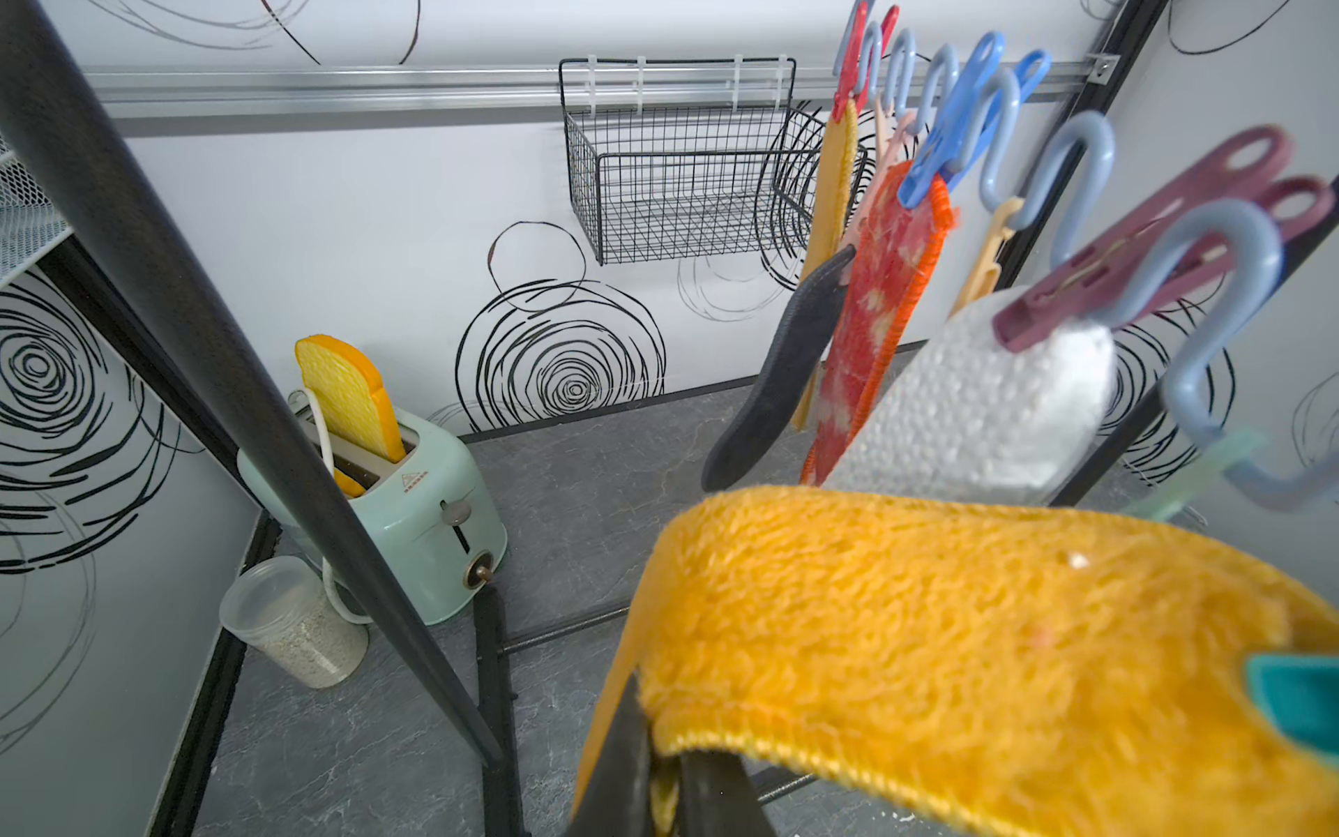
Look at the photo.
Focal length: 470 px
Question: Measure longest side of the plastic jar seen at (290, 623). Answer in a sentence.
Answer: The real-world length of the plastic jar seen at (290, 623) comes to approximately 13.3 cm.

